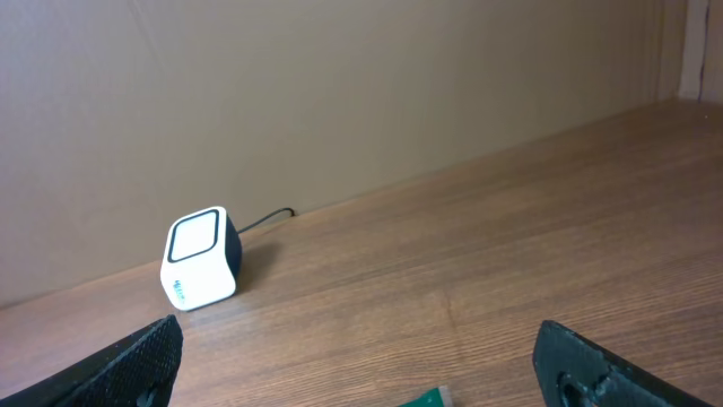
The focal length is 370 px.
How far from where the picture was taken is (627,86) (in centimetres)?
57.6

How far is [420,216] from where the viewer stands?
1.657 feet

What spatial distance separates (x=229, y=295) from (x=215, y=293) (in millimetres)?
19

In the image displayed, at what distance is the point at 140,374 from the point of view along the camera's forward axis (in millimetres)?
77

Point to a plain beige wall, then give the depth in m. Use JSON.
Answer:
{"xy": [340, 91], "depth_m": 0.558}

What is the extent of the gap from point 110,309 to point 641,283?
67.3 centimetres

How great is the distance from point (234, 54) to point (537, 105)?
0.472 m

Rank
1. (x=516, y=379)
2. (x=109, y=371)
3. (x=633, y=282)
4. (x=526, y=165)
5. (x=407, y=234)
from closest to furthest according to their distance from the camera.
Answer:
(x=109, y=371), (x=516, y=379), (x=633, y=282), (x=407, y=234), (x=526, y=165)

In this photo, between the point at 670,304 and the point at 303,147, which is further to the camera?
the point at 303,147

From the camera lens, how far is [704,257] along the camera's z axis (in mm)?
303

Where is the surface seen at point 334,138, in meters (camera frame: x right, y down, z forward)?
(-0.037, -0.102, 0.590)

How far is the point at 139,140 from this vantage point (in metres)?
0.575

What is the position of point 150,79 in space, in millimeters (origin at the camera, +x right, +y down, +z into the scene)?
(-306, -181, 537)

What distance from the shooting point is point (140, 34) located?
51.1 cm

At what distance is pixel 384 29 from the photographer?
52.4cm

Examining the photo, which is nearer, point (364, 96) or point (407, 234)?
point (407, 234)

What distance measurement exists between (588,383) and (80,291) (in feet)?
2.646

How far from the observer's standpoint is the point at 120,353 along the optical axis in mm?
72
